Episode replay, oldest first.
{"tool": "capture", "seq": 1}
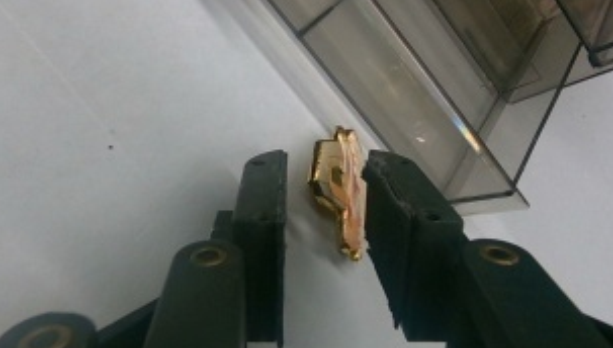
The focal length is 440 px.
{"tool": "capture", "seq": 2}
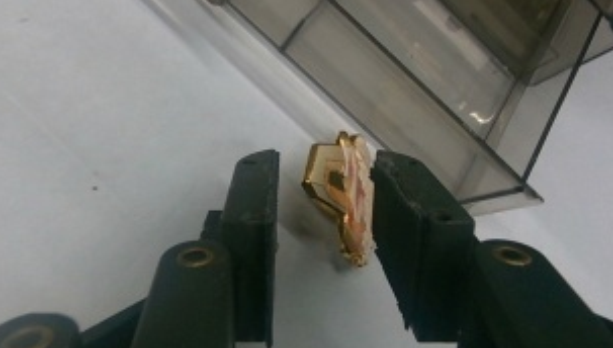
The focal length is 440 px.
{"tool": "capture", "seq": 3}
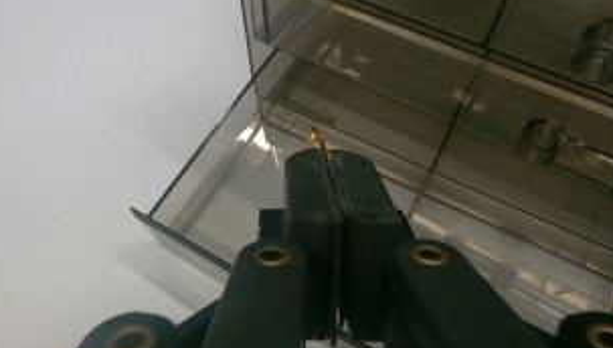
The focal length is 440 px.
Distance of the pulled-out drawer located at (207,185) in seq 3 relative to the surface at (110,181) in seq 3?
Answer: approximately 42 mm
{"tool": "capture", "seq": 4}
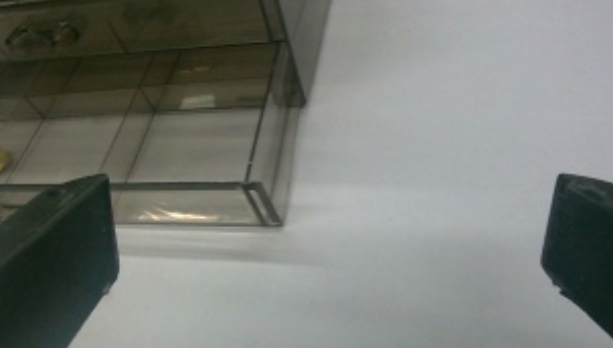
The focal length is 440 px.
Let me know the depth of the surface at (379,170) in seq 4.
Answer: approximately 182 mm
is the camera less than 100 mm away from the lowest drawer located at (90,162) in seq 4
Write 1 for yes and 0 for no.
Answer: 0
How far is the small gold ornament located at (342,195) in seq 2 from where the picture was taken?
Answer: approximately 118 mm
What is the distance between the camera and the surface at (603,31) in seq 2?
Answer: approximately 145 mm
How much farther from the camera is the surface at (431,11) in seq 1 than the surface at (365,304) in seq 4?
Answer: 25 mm
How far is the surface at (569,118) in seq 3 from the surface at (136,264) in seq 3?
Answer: approximately 147 mm
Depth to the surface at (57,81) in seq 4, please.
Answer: approximately 259 mm
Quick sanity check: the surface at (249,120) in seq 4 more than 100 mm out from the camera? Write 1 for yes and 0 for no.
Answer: 1
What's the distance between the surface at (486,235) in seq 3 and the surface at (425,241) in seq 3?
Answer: approximately 99 mm
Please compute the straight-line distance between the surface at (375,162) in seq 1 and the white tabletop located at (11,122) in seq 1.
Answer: approximately 77 mm
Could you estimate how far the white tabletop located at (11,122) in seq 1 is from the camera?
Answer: approximately 87 mm
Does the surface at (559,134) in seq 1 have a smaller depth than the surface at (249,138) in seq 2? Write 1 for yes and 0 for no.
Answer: 0
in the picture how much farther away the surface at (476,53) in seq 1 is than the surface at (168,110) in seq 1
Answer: approximately 77 mm
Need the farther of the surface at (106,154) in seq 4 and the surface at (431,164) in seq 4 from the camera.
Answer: the surface at (106,154) in seq 4
